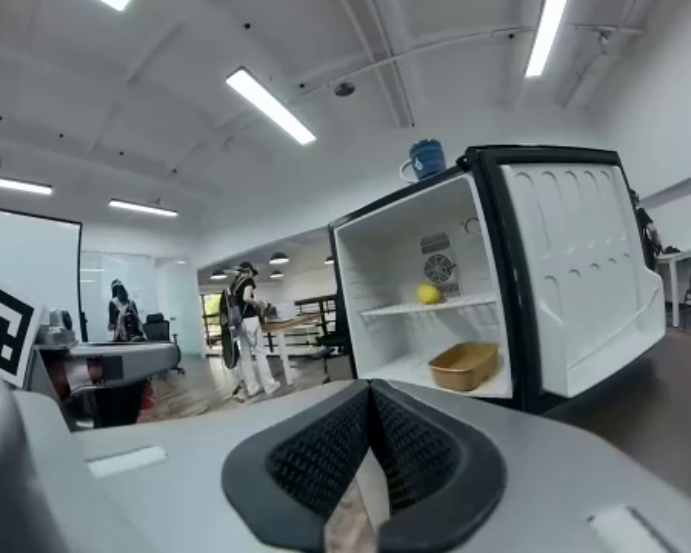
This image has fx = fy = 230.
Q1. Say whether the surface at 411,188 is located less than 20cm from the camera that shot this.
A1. no

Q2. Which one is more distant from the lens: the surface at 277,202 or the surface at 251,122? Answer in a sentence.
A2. Of the surface at 277,202 and the surface at 251,122, the camera is farther from the surface at 277,202.

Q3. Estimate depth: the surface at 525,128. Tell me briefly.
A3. The surface at 525,128 is at a depth of 249cm.

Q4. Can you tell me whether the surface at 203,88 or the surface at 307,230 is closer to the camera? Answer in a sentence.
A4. Measured from the camera, the closer of the surface at 203,88 and the surface at 307,230 is the surface at 203,88.

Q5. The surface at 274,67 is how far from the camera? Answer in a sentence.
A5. Looking through the camera, the surface at 274,67 is about 205cm away.

